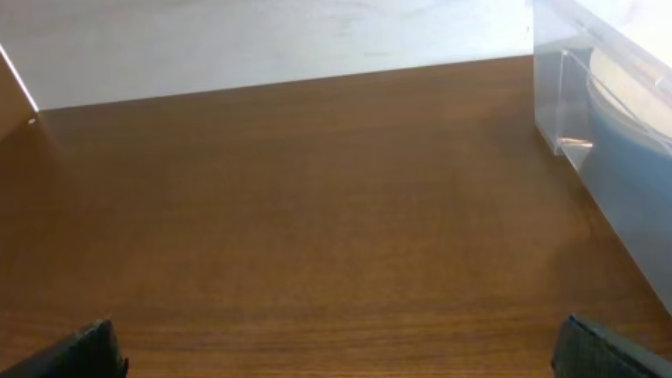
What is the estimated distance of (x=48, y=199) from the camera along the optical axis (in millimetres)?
468

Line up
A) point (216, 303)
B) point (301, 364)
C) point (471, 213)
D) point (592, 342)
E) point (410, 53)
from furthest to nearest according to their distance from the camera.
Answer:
point (410, 53), point (471, 213), point (216, 303), point (301, 364), point (592, 342)

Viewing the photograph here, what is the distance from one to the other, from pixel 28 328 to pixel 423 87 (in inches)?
17.46

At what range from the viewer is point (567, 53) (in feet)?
1.080

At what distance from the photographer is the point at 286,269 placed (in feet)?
1.088

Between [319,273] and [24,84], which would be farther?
[24,84]

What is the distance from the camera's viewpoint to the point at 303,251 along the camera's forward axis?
1.128 ft

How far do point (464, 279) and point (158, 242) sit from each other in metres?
0.246

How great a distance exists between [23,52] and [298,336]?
0.611 m

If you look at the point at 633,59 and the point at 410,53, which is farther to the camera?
the point at 410,53

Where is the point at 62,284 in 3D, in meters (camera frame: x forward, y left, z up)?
(0.358, 0.215, -0.075)

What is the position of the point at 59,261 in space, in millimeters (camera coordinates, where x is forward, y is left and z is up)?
(381, 231, -60)

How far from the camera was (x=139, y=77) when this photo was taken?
63.6cm

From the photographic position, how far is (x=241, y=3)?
0.561m

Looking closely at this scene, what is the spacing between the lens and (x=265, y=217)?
0.385 meters

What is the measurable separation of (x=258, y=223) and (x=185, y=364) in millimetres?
130

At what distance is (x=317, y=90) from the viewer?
578mm

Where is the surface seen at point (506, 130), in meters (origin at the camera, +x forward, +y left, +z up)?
(0.431, -0.163, 0.056)

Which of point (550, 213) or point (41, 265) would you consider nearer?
point (550, 213)

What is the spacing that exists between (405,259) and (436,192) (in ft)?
0.259

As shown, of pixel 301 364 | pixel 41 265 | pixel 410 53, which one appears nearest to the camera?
pixel 301 364

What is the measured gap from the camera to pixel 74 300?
34.1 centimetres

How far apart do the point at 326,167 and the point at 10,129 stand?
0.497 meters
